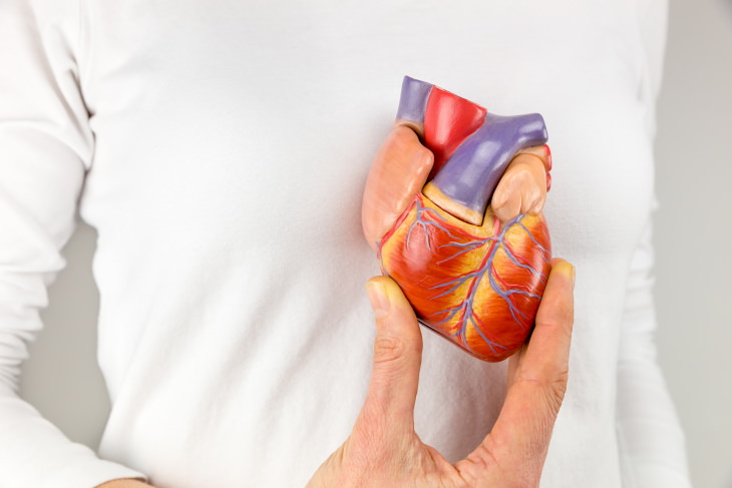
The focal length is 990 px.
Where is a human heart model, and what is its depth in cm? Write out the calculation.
Position in the image: (462, 217)
Opposite edges: (436, 87), (492, 360)
Span in pixels = √((492 - 436)² + (360 - 87)²) = 279 px
True span ≈ 12.0 cm
Distance from the camera = focal length · true span / span in pixels = 990 · 12.0 / 279 = 42.6 cm
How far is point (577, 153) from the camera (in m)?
0.497
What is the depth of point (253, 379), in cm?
48.8
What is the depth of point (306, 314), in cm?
48.0
